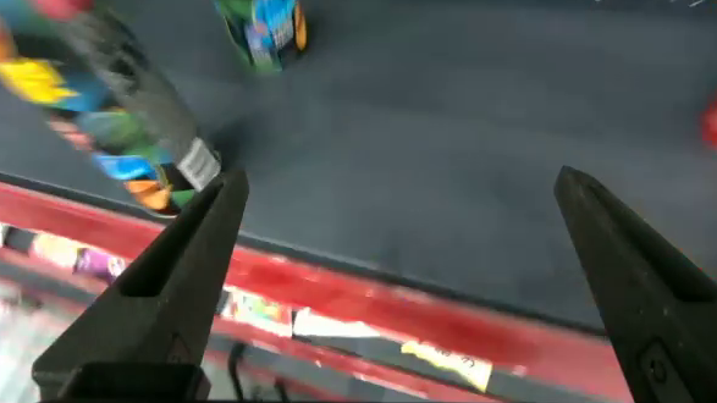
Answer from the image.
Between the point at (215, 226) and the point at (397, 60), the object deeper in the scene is the point at (397, 60).
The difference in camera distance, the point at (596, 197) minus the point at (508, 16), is -25 centimeters.
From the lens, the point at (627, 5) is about 34 centimeters away.
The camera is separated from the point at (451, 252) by 25 centimeters.
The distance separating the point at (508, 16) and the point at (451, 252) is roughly 24 centimeters.
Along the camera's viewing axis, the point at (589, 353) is 21 centimeters out.
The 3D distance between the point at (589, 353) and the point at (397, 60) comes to 26 centimeters.
